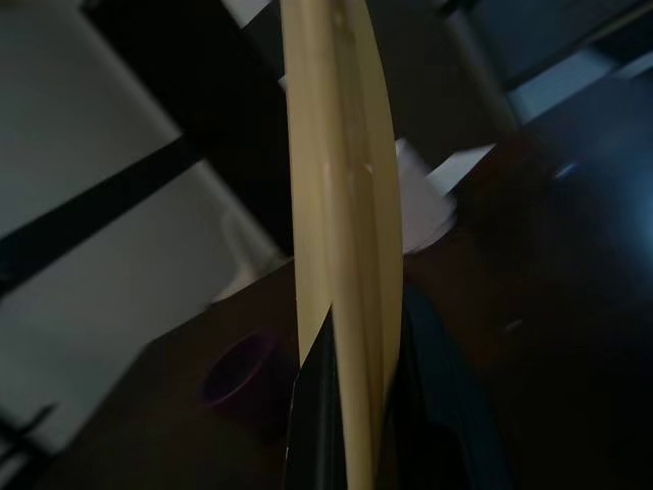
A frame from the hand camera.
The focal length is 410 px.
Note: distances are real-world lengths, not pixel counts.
- What is the distance between point (332, 419) and point (122, 393), measured point to point?
- 83 cm
- Find the distance between point (332, 419) and the camera.
- 7 cm
- Point (387, 336) — depth?
- 7 cm
- Which sits further from the lens, point (333, 422) or point (483, 216)?
- Point (483, 216)
- between point (122, 393) and point (451, 247) which is further from camera
- Point (122, 393)
- Report the point-to-point distance between point (483, 216) and point (72, 442).
- 78 cm
- Is point (72, 442) more distant from the camera than 39 cm?
- Yes
- How far is point (451, 247) to point (333, 422)?
- 38 cm
